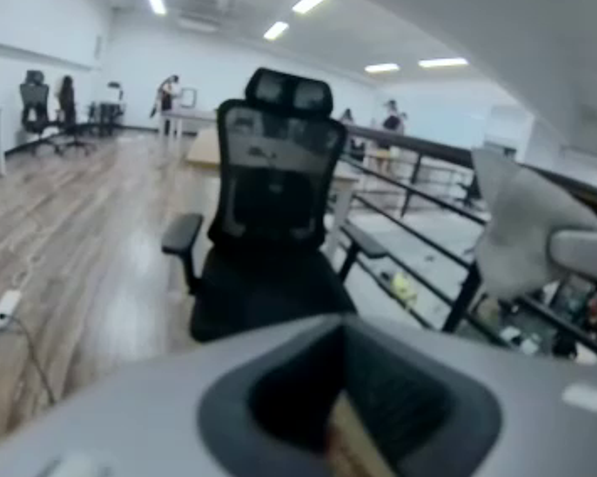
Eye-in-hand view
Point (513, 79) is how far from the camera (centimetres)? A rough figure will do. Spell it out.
two hundred twenty-three centimetres
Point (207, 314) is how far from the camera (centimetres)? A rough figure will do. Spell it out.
sixty-seven centimetres
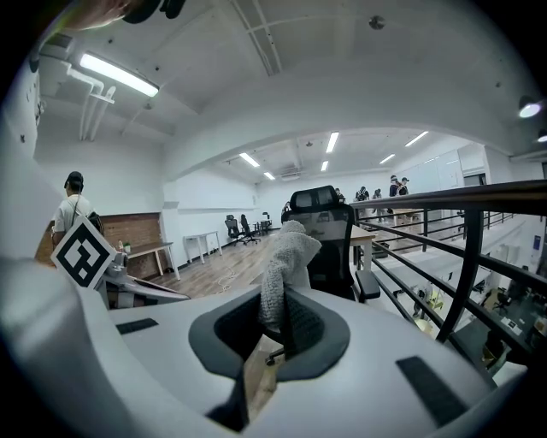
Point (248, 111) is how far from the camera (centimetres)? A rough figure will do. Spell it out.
one hundred seventy-one centimetres
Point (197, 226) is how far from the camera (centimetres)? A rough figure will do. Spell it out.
three hundred thirty-two centimetres
